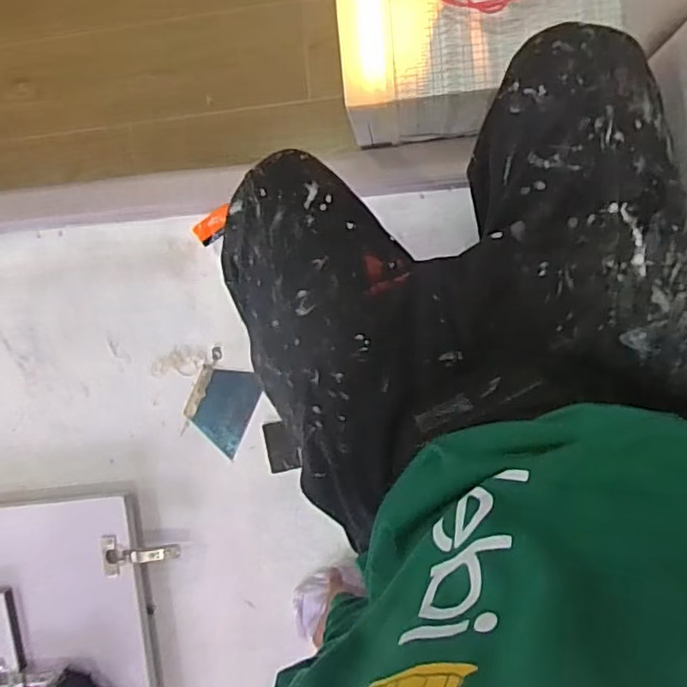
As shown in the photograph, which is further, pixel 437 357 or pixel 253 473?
pixel 253 473

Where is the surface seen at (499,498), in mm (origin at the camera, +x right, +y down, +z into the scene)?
(105, 104, 404)

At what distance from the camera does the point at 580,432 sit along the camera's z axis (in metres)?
0.446

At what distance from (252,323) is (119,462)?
1.471 feet

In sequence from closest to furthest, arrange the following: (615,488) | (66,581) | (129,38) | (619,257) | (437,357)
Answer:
(615,488) < (619,257) < (437,357) < (66,581) < (129,38)

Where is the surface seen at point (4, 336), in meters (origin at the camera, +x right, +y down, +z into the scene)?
(-0.539, -0.012, 0.958)

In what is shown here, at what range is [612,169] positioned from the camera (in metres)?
0.485

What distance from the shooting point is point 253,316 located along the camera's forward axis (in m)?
0.640

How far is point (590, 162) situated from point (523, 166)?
0.056m

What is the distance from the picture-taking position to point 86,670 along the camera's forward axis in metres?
0.906

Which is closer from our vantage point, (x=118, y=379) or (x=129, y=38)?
(x=118, y=379)

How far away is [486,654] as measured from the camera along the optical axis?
29.7 centimetres

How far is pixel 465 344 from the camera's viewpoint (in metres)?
0.580

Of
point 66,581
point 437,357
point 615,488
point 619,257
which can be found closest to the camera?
point 615,488

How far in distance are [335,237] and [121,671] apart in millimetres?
753

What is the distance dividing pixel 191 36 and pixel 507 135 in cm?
100.6

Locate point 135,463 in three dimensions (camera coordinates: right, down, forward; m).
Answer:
(-0.324, 0.187, 0.938)

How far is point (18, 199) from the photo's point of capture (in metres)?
0.939

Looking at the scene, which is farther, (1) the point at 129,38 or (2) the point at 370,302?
(1) the point at 129,38

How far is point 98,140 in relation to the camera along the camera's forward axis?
132.6cm

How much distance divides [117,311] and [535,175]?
26.15 inches

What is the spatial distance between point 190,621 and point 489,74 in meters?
0.878

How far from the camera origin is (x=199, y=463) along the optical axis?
92.8 centimetres
